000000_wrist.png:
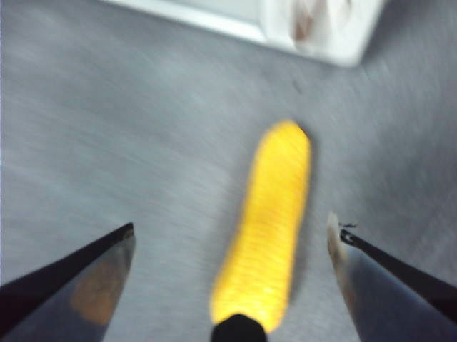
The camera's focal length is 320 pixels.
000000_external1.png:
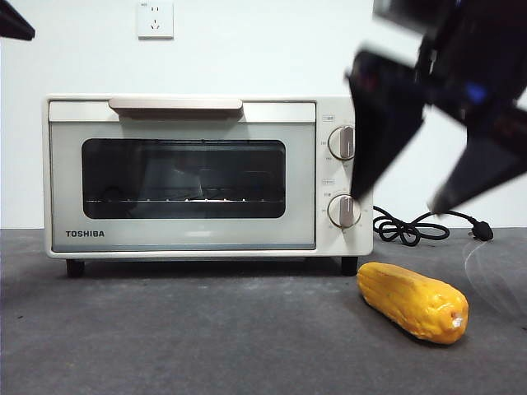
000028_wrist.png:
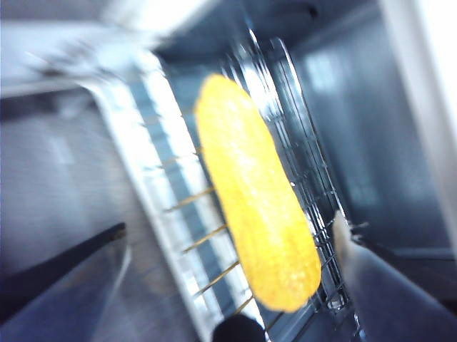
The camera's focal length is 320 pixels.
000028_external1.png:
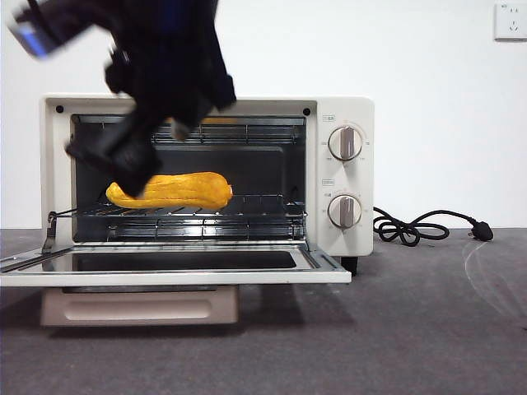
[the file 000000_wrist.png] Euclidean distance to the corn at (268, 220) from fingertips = 75 mm
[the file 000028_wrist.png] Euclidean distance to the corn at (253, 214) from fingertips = 41 mm
